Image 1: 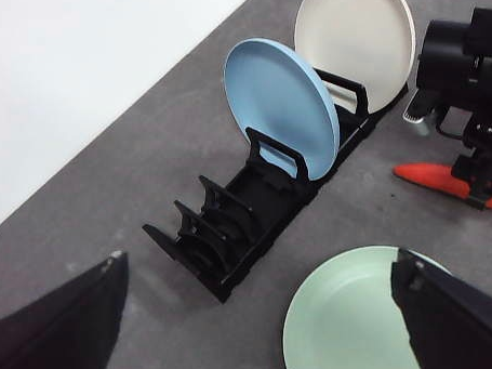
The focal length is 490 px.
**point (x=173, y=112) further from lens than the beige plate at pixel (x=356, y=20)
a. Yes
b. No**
a

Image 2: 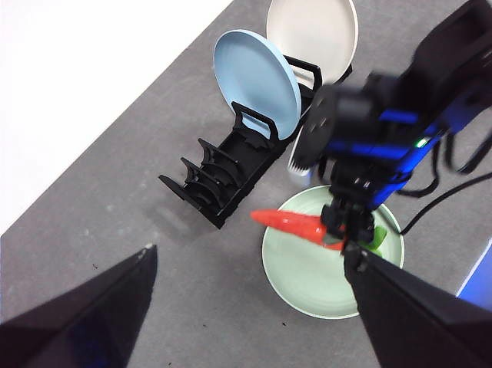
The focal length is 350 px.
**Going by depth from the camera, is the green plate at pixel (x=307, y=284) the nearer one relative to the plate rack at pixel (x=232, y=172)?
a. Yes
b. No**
a

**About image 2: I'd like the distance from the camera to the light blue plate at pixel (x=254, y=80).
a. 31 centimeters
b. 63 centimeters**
b

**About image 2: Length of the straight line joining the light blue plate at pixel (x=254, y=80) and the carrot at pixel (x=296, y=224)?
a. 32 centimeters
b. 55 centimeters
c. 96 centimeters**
a

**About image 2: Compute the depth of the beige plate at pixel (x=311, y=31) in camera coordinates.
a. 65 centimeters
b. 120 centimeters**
a

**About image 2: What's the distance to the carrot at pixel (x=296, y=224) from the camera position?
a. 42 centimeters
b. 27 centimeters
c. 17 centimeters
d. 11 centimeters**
a

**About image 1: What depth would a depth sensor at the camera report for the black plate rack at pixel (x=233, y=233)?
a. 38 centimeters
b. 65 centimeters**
b

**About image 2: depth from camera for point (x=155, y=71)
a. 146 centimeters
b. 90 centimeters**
b

